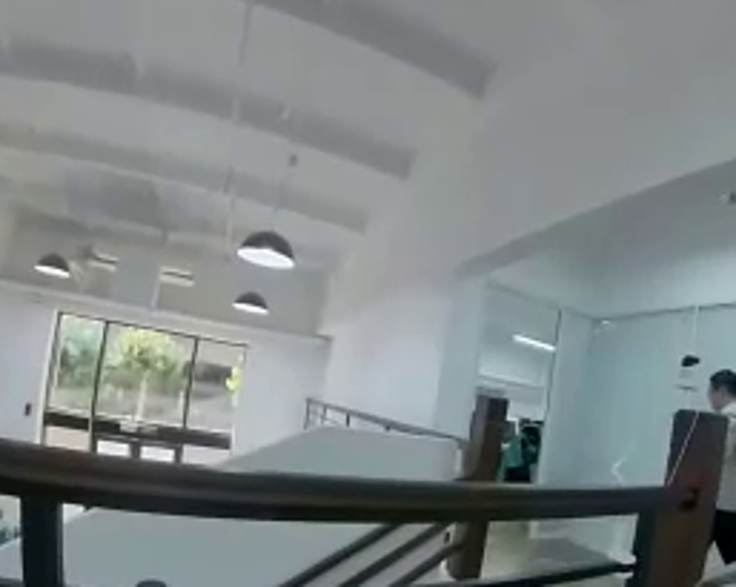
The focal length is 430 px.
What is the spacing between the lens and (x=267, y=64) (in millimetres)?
3964

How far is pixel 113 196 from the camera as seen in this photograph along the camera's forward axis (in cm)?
648.2

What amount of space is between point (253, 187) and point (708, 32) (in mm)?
5430

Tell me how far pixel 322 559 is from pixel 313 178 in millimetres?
4571

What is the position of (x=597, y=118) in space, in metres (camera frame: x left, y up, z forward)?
(-1.138, 0.982, 2.065)

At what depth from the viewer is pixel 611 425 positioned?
369.3 centimetres

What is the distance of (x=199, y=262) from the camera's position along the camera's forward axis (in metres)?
6.991

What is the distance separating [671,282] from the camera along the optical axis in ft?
11.174

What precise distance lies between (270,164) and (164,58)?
1.755 meters

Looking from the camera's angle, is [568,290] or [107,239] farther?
[107,239]

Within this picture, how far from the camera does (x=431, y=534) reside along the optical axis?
2.368m

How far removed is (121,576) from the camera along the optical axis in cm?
177.7

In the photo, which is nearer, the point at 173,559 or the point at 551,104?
the point at 173,559

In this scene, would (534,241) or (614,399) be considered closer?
(534,241)

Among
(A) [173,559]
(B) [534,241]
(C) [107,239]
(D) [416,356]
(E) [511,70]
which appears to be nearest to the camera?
(A) [173,559]

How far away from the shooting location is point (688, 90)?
149.3 centimetres

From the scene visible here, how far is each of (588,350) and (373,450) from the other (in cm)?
314.9

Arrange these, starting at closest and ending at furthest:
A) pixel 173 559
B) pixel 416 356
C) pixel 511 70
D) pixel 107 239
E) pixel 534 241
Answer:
1. pixel 173 559
2. pixel 534 241
3. pixel 511 70
4. pixel 416 356
5. pixel 107 239

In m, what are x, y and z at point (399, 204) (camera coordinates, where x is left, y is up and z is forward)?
(-0.347, 1.045, 5.198)

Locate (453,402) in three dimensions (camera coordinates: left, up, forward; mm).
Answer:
(-730, -943, 3647)

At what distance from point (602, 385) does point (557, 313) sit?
36.48 inches

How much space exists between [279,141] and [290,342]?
10.108 feet

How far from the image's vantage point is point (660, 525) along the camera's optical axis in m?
0.958
